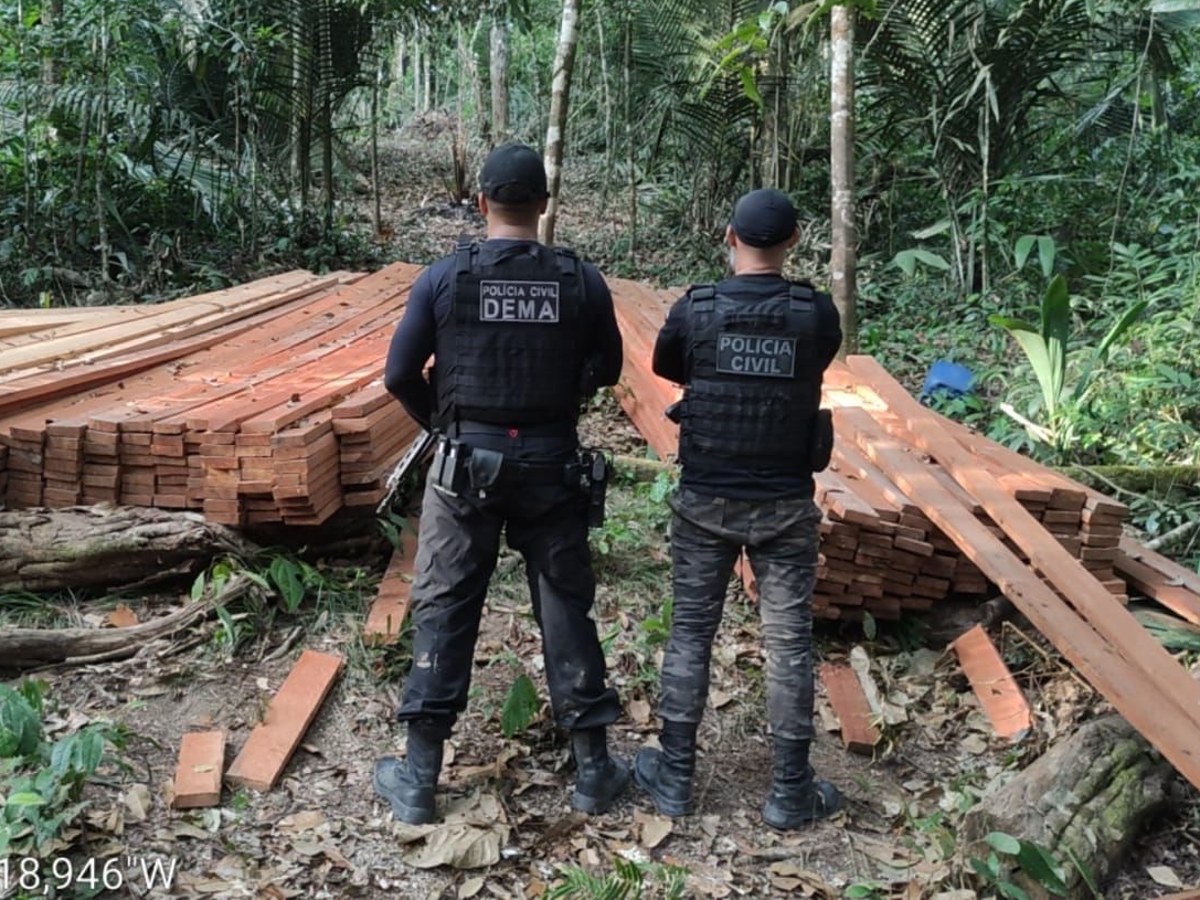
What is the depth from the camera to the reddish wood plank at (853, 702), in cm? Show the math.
Edge pixels: (833, 660), (867, 754)
True span across the line of sight ≈ 35.2 cm
Apparent span = √((867 - 833)² + (754 - 660)²) = 100 px
Focal length ≈ 1050 px
Depth = focal length × true span / apparent span = 1050 × 35.2 / 100 = 369.6 cm
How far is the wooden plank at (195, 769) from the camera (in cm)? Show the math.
Edge pixels: (204, 731), (194, 808)
True span across the line of sight ≈ 23.2 cm
Apparent span = √((204 - 194)² + (808 - 731)²) = 78 px
Depth = focal length × true span / apparent span = 1050 × 23.2 / 78 = 312.3 cm
